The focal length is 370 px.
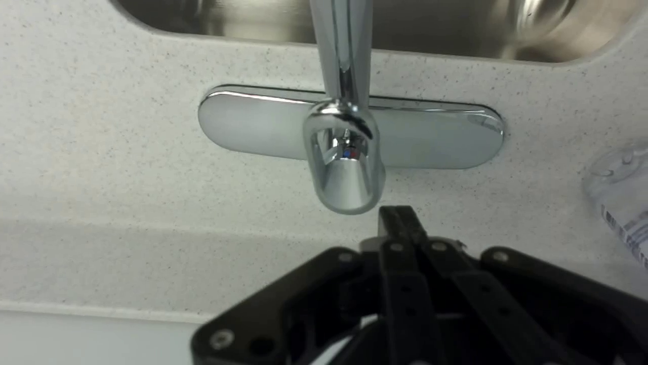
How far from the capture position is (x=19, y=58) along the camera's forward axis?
293mm

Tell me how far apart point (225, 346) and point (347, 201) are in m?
0.154

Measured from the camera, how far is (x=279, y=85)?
298 mm

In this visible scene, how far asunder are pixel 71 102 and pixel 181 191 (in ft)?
0.391

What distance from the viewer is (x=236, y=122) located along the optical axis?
0.306 metres

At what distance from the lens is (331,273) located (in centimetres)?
11.1

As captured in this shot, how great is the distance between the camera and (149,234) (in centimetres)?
39.2

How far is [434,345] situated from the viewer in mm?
75

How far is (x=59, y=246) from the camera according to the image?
0.372 m

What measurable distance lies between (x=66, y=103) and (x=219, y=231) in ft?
0.596

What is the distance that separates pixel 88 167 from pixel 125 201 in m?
0.047

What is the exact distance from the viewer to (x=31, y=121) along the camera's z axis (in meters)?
0.328

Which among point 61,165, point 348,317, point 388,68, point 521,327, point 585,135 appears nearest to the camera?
point 521,327

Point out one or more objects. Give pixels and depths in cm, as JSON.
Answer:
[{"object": "nozzle", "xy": [343, 56], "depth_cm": 17.5}, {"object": "backsplash", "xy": [152, 268], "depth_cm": 35.8}, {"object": "lever", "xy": [349, 185], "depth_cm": 22.3}]

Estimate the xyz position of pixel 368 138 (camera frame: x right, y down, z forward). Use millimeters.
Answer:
(24, -25, 205)

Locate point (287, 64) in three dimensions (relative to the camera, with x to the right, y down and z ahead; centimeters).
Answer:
(-2.9, -9.2, 28.7)

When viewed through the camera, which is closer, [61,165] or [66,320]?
[66,320]
